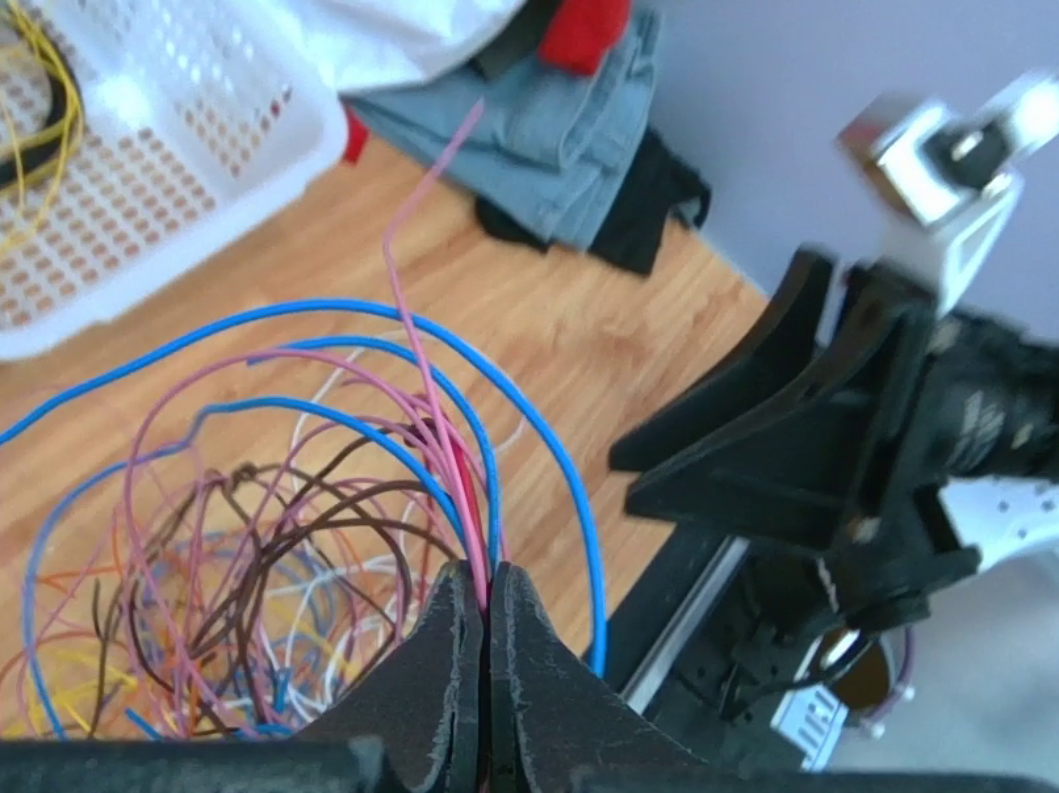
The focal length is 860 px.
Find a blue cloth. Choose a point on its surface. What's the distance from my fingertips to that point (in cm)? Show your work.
Where the fingertips would meet: at (487, 589), depth ~ 14.9 cm
Blue cloth: at (547, 152), depth ~ 62.6 cm
Forward = object depth - fingertip depth = 62.6 - 14.9 = 47.7 cm
Right of the fingertips ~ 4.2 cm
Down from the fingertips ~ -26.0 cm
Distance = sqrt(forward**2 + right**2 + down**2) = sqrt(47.7**2 + 4.2**2 + (-26.0)**2) = 54.5 cm
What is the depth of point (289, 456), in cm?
49.2
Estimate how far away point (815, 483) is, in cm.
31.9
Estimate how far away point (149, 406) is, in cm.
48.3
